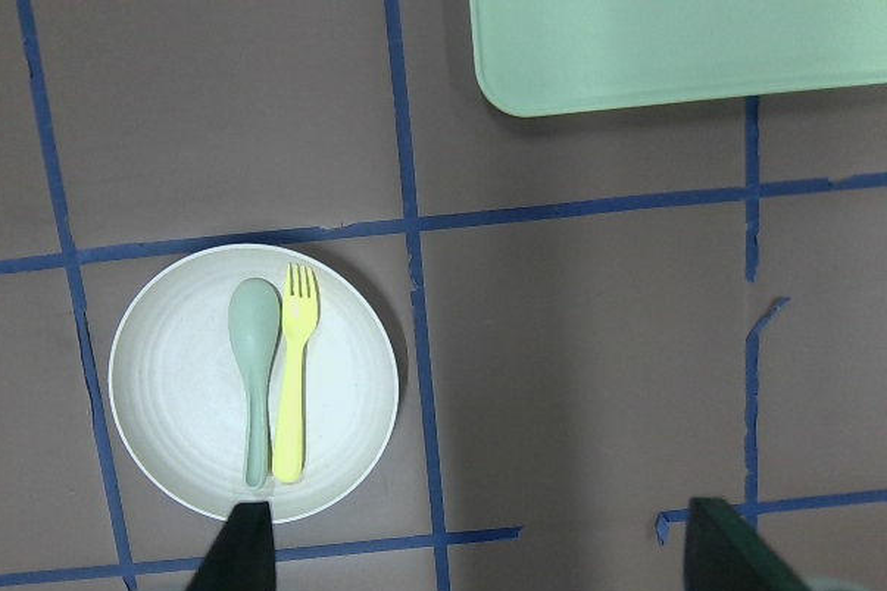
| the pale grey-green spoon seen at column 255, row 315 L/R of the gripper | left |
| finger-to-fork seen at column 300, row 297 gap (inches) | 13.6 |
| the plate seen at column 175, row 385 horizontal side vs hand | left |
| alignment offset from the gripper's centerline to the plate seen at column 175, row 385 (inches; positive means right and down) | -8.0, 2.3 |
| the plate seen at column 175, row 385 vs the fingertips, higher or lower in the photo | higher |
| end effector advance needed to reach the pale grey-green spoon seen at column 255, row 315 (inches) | 12.9 |
